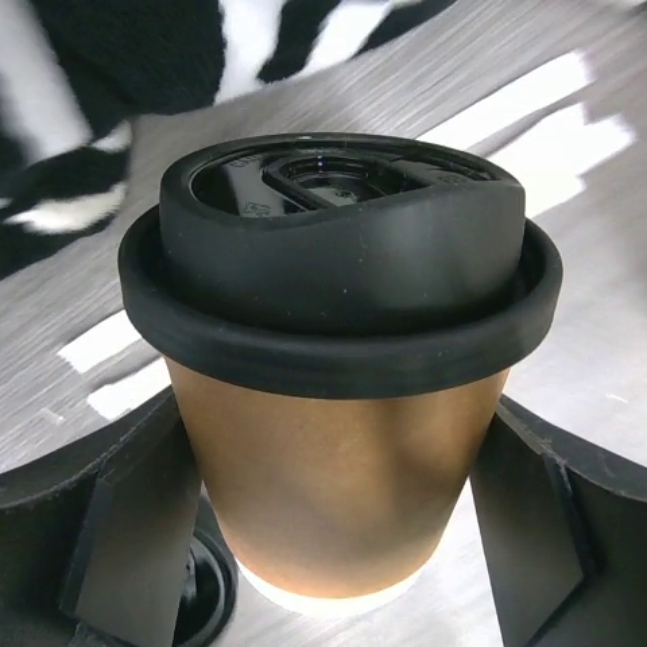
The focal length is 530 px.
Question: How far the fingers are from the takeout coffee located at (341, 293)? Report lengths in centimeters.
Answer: About 7.6 cm straight-line.

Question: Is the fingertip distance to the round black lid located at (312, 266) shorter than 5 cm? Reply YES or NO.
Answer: NO

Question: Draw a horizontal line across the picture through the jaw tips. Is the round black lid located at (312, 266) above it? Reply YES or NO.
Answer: YES.

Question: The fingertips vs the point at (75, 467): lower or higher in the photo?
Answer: In the photo, the fingertips appear higher than the point at (75, 467).

